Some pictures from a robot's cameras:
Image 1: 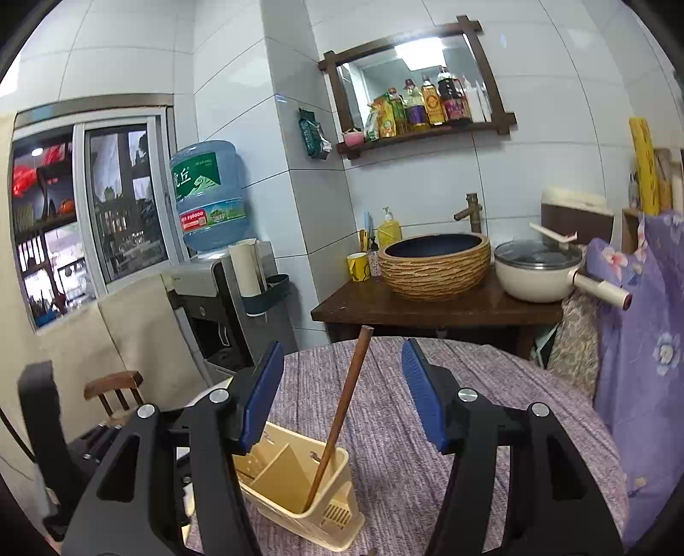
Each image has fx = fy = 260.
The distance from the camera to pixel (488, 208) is 91.5 centimeters.
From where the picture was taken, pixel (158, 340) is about 82.6 centimeters away.
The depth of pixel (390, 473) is 27.1 centimeters.
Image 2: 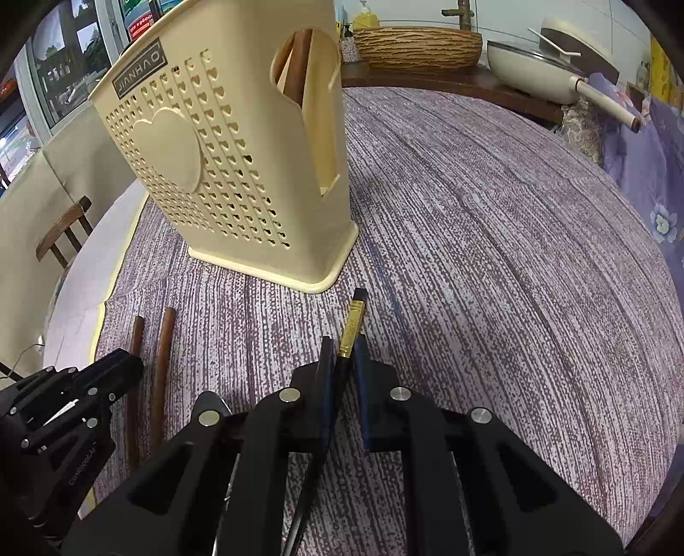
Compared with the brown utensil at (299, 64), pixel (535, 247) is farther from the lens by 8.0 centimeters.
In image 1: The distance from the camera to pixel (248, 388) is 8.3 centimeters.
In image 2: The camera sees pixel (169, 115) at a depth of 7.5 centimeters.
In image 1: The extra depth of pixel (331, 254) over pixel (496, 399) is 68.7 centimeters.
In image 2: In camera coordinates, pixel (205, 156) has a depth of 9.1 centimeters.
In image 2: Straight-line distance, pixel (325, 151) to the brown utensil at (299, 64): 4.6 centimeters.
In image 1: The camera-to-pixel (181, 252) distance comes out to 98.0 centimeters.
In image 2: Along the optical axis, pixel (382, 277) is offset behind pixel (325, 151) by 4.2 centimeters.
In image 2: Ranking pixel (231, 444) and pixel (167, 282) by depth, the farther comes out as pixel (167, 282).
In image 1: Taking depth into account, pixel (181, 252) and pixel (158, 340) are 38.3 centimeters apart.
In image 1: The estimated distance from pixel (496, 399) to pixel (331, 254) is 79.9 centimeters.
